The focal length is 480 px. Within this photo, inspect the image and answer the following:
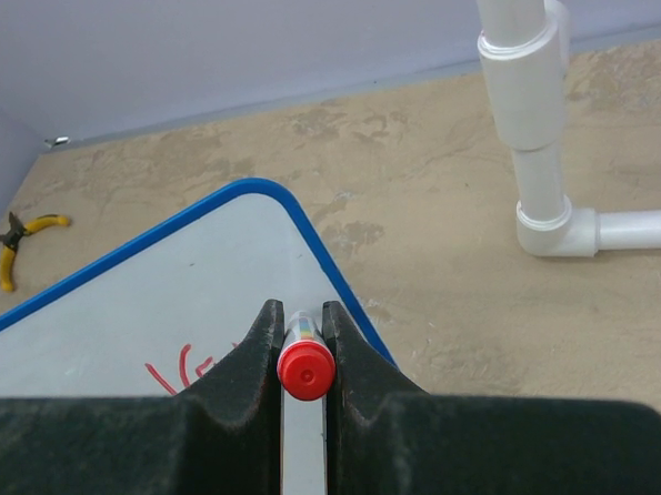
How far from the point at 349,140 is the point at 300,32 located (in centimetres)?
13.3

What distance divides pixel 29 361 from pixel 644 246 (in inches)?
14.13

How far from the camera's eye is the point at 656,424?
4.0 cm

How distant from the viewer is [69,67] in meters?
0.624

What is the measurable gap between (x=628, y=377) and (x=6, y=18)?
73.2 cm

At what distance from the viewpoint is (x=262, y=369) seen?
94 mm

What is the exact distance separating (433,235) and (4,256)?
54.2cm

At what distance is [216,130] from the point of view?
589 mm

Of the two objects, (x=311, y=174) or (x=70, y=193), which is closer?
(x=311, y=174)

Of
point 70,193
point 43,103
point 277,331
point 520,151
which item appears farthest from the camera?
point 43,103

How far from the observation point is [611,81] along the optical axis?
0.409 metres

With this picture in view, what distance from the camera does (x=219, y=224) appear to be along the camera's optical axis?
0.200 metres

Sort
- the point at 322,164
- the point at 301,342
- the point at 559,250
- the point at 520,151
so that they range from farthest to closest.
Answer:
the point at 322,164 → the point at 559,250 → the point at 520,151 → the point at 301,342

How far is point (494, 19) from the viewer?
0.208 m

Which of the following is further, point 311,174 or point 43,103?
point 43,103

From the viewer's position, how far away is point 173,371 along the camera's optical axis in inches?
8.70

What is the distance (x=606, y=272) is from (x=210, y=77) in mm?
483

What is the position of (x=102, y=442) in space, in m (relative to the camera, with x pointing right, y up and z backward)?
(-0.018, -0.016, -0.038)

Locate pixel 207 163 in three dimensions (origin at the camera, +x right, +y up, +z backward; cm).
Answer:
(-14.5, 9.8, -56.1)

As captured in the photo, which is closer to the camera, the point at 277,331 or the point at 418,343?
the point at 277,331

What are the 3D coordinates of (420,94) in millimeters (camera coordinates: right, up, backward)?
(89, 151, -486)

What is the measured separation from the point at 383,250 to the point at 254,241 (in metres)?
0.215

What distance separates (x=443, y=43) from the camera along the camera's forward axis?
19.50 inches
